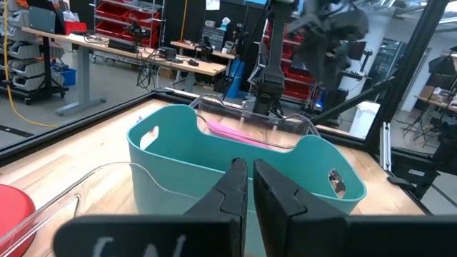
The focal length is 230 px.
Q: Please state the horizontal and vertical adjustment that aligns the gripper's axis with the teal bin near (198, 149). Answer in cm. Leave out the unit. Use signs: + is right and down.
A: [-6.8, 11.7]
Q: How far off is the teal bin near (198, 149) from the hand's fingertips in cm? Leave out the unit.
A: 31.0
